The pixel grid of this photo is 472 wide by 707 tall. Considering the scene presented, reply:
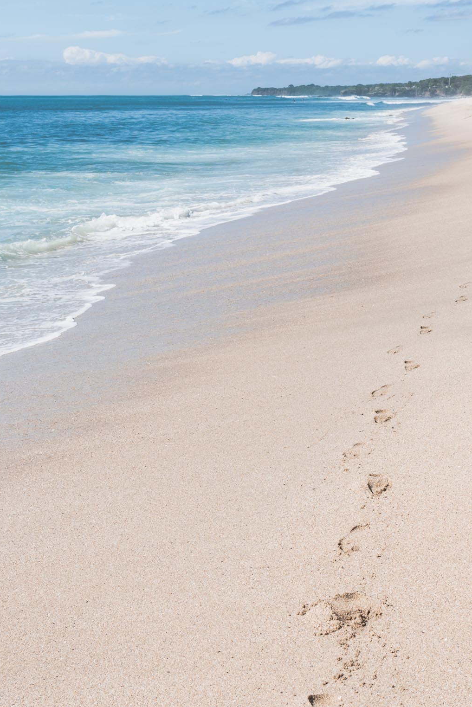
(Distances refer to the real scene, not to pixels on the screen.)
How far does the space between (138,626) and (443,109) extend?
67.8m

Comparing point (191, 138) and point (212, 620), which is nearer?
point (212, 620)

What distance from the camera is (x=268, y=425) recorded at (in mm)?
4217

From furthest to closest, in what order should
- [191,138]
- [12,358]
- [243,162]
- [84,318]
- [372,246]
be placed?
[191,138]
[243,162]
[372,246]
[84,318]
[12,358]

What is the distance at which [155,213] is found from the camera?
14539 mm

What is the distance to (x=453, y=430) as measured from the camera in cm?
372

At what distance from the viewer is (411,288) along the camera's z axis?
668 cm

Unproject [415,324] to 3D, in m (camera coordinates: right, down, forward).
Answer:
(1.38, -0.23, 5.58)

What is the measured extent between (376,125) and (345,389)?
49925mm

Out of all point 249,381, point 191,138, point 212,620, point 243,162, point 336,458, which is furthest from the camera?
point 191,138

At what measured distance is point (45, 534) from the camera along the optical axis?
11.3ft

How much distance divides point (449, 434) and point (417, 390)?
0.65 m

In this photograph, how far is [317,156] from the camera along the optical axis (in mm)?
26982

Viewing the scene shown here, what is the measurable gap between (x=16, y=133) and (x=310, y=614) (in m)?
51.0

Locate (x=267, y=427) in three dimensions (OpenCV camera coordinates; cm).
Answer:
(18, 41, 420)

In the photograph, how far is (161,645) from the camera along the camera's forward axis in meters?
2.63

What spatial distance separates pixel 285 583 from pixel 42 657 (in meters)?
0.89

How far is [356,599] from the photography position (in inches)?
105

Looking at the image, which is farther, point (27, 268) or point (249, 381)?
point (27, 268)

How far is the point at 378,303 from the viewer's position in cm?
640

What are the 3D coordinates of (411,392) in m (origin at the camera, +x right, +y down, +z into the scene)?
(1.04, 0.22, 4.31)

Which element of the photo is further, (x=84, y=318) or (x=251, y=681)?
(x=84, y=318)

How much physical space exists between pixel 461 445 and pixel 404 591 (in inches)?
43.6
